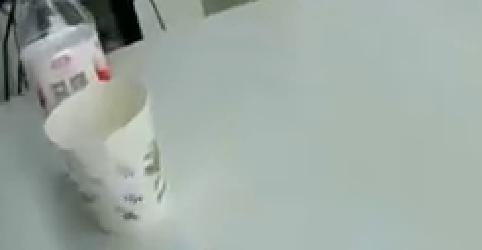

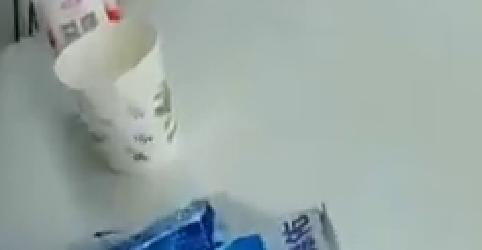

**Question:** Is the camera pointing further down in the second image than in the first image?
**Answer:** Yes.

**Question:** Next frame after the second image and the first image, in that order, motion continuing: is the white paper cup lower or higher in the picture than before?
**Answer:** Lower.

